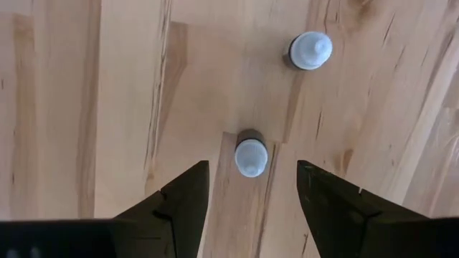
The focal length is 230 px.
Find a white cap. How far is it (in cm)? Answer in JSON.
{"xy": [251, 154], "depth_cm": 12.7}
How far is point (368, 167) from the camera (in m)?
0.16
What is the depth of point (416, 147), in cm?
15.7
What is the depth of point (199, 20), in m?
0.14
